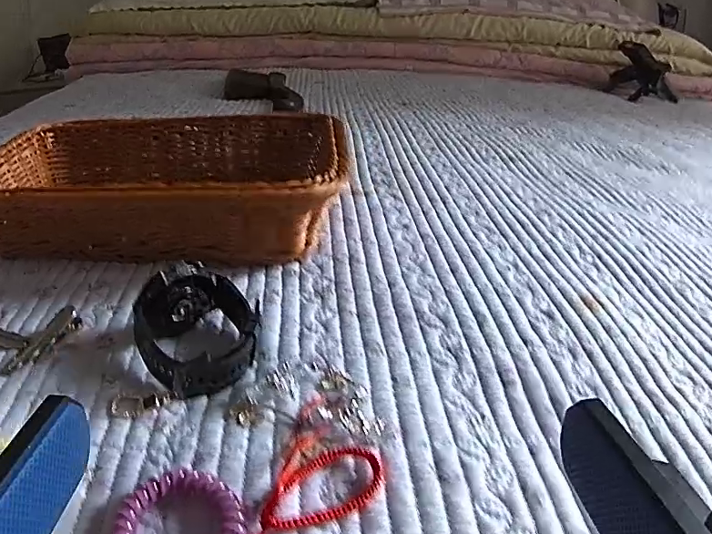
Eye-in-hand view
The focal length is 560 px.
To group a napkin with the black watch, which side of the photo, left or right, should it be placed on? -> Left.
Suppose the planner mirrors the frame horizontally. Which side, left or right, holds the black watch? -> Right.
